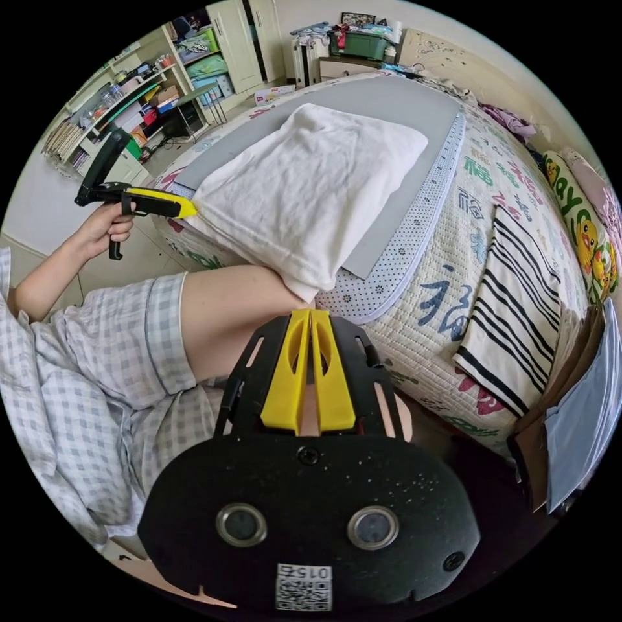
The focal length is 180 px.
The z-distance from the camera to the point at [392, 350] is 24.1 cm.
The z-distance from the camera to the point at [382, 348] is 24.8 cm.
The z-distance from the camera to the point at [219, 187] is 22.6 cm.
